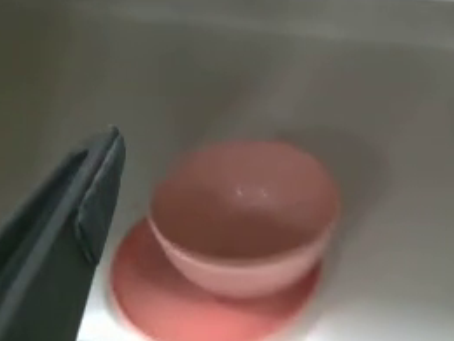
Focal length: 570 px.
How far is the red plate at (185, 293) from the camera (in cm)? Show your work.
Physical size ≈ 14.0 cm
Edge pixels: (111, 273), (291, 323)
Apparent size = sqrt((291 - 111)^2 + (323 - 273)^2) = 187 px
Distance from the camera = focal length * physical size / apparent size = 570 * 14.0 / 187 = 42.7 cm
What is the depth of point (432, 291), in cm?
41.2
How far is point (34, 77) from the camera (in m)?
0.651
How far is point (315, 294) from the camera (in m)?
0.414
